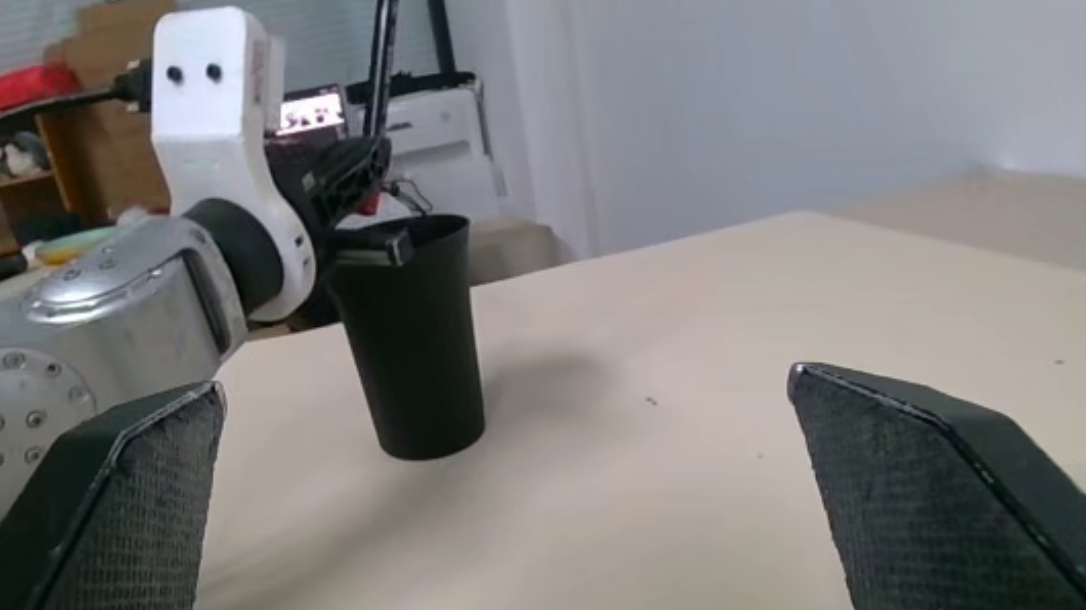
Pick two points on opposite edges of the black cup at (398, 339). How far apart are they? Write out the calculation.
True span ~ 6.2 cm
Edge pixels: (350, 344), (474, 333)
Span in pixels = sqrt((474 - 350)**2 + (344 - 333)**2) = 124 px
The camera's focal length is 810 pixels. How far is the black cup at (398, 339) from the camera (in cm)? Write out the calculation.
Distance from the camera = focal length * true span / span in pixels = 810 * 6.2 / 124 = 40.5 cm
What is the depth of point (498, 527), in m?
0.344
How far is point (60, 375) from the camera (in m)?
0.236
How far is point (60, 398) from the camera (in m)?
0.237
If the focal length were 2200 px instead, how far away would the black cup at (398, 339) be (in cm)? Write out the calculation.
Distance from the camera = focal length * true span / span in pixels = 2200 * 6.2 / 124 = 110.0 cm
